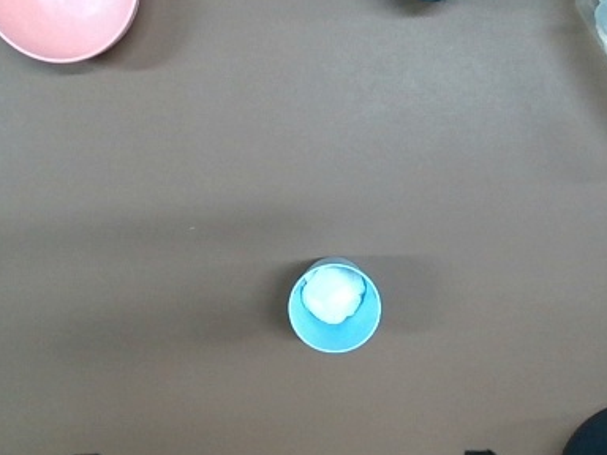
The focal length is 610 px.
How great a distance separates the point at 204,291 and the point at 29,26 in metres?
0.277

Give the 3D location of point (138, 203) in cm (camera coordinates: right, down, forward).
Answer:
(-15.4, -2.3, 57.8)

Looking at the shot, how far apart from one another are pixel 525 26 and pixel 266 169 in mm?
264

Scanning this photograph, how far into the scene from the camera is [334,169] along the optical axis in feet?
1.850

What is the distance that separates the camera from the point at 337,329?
55.8cm

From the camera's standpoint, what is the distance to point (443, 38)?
54.1 centimetres

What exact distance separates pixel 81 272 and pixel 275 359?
204 millimetres

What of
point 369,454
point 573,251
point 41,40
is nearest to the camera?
point 41,40

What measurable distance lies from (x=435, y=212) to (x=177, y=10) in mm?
295

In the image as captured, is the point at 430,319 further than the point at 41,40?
Yes

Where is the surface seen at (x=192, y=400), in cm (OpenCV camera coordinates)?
(-11.0, 17.1, 60.6)

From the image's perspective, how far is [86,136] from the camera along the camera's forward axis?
1.872 feet

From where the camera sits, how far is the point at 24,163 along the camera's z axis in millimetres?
577

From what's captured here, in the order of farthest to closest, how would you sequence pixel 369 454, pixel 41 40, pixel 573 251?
pixel 369 454
pixel 573 251
pixel 41 40

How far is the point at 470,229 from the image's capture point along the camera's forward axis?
566 mm

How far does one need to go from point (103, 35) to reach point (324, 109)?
0.661 feet

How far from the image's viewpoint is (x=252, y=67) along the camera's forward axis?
55.4 cm

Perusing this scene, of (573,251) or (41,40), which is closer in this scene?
(41,40)

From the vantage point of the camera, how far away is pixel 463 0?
0.535m

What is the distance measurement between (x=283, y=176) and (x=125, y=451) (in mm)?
321

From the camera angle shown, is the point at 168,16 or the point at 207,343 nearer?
the point at 168,16

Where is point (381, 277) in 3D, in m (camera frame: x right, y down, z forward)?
(0.074, 0.047, 0.578)

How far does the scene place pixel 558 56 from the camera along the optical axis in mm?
538
